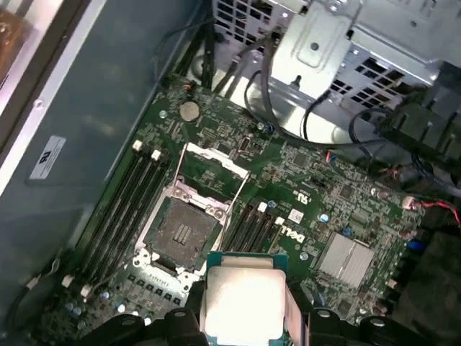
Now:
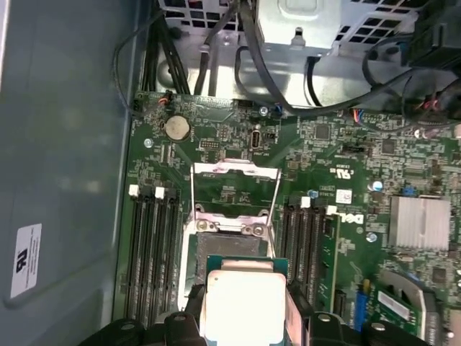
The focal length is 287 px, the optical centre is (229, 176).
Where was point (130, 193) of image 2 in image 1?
[134, 146]
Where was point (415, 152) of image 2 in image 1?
[365, 205]
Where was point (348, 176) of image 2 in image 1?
[305, 202]
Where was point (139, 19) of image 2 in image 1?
[194, 16]
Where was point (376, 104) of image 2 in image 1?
[351, 155]
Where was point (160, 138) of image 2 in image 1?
[173, 114]
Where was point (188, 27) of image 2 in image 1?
[230, 37]
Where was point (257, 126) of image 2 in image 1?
[250, 135]
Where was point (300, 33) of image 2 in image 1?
[298, 80]
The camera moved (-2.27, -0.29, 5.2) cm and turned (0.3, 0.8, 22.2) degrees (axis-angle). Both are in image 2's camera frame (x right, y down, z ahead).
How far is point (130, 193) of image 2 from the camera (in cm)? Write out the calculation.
Same point in image 1: (134, 146)
Lens distortion: small
Corrected for the turn = (134, 146) rotated by (-0.3, -0.8, -22.2) degrees = (126, 186)
Shift in y = 186 - 193 = -7 px, too small to triangulate
Estimated depth ≈ 22.2 cm
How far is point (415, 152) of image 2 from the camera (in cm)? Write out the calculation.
Same point in image 1: (365, 205)
Lens distortion: small
Corrected for the turn = (365, 205) rotated by (-0.3, -0.8, -22.2) degrees = (361, 154)
Shift in x = 361 - 415 = -54 px
Pixels from centre = 361 - 229 = 132 px
Depth = (focal length × move right - pixels from centre × move ahead) / shift = (287 × (-2.27) - 132 × 5.2) / (-54) = (-651.49 - 686.4) / (-54) = -1337.89 / (-54) = 24.8 cm
